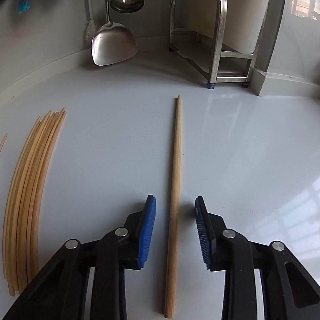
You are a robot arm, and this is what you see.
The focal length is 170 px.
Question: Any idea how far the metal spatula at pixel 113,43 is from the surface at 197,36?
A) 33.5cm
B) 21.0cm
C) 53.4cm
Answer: B)

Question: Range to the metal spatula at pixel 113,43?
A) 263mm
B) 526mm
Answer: A)

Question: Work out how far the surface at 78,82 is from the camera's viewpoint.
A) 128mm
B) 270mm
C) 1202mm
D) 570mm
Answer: B)

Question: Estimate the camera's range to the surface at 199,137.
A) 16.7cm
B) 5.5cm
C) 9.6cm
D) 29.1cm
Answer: A)

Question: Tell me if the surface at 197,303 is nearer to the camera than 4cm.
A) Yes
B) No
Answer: B)

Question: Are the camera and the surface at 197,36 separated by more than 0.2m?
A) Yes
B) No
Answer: A)

